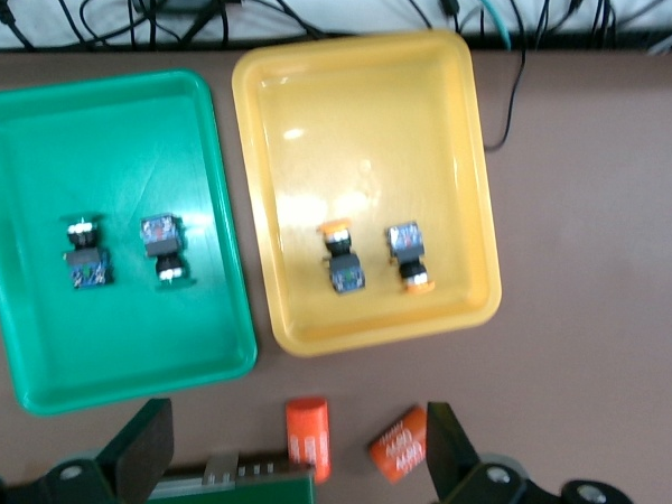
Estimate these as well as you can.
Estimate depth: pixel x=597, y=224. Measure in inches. 21.3 inches
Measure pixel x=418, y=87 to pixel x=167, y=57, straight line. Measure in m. 0.284 meters
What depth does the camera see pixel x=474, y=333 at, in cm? 52.7 centimeters
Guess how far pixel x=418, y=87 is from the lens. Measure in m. 0.506 meters
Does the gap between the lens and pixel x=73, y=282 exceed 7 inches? yes
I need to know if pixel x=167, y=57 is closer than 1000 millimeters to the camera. yes
